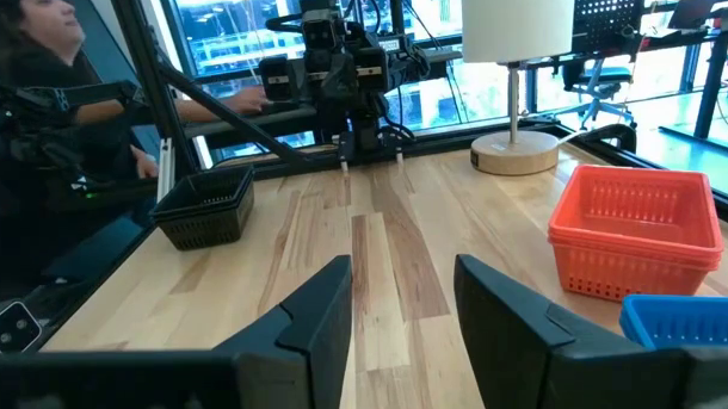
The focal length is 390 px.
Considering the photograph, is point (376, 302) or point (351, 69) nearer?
point (376, 302)

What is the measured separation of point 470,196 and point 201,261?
1.187 feet

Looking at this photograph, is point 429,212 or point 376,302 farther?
point 429,212

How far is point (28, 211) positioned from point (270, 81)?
62.2 cm

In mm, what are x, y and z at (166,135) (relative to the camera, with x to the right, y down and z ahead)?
(-371, -130, 731)

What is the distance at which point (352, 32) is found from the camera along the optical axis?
62.6cm

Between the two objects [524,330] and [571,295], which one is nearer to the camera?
[524,330]

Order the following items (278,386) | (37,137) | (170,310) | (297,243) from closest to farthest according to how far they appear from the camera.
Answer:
(278,386) < (170,310) < (297,243) < (37,137)

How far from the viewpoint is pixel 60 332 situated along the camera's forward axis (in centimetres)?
39.5

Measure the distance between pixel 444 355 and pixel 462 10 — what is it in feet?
1.667

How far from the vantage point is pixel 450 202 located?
1.731 feet

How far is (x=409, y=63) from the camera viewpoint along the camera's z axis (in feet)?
2.984

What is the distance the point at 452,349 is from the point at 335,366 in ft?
0.810

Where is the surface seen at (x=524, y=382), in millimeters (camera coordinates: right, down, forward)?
(29, 32, 68)

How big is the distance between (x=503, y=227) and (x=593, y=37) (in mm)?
2452

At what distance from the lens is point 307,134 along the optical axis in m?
1.069

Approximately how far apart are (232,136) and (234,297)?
732 millimetres

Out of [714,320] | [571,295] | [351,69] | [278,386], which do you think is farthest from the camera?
[351,69]

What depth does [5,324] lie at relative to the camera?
0.346 m

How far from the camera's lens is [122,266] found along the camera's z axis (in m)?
0.500

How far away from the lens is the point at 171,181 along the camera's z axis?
717 mm

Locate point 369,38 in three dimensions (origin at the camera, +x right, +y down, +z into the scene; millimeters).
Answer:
(9, -254, 591)

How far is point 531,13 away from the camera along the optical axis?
517 millimetres
